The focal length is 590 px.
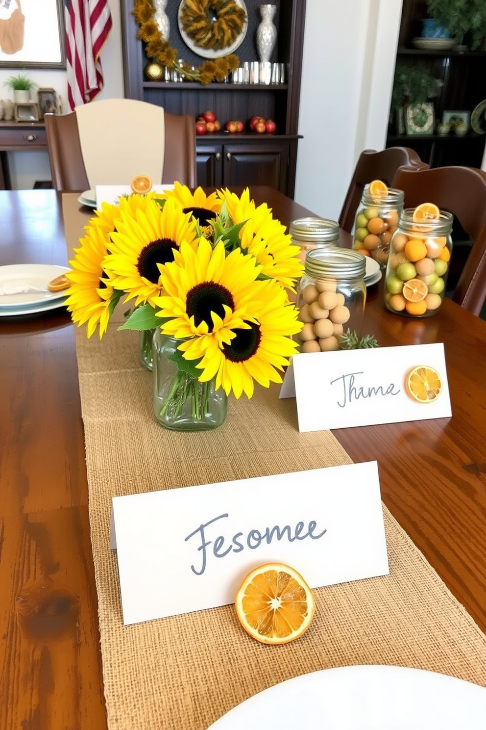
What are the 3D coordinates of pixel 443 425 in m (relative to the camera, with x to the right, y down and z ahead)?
(0.23, 0.07, 0.67)

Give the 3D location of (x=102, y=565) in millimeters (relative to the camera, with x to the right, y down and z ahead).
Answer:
(-111, 157, 463)

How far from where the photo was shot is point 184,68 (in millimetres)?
3039

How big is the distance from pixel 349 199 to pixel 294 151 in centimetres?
168

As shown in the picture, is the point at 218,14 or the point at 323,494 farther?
the point at 218,14

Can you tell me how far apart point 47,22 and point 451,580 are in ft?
11.2

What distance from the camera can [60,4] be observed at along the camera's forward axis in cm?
300

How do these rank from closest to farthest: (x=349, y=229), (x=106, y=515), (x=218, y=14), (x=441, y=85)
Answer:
(x=106, y=515) → (x=349, y=229) → (x=218, y=14) → (x=441, y=85)

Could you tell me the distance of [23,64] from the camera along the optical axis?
3.07 m

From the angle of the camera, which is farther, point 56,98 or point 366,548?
point 56,98

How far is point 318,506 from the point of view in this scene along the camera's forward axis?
0.47 metres

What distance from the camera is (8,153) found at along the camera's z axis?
327cm

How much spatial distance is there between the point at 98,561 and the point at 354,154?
356 cm

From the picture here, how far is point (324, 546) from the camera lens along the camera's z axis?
463mm

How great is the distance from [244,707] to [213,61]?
326cm

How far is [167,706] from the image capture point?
0.37m

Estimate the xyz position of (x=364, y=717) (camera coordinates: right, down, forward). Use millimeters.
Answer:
(70, 204, 340)

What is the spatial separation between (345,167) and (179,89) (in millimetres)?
1121

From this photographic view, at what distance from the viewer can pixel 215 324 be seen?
1.57ft

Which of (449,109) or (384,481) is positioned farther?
(449,109)

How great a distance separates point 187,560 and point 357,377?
0.31 m

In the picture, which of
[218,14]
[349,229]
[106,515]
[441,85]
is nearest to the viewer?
[106,515]

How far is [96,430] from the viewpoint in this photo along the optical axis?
63 cm
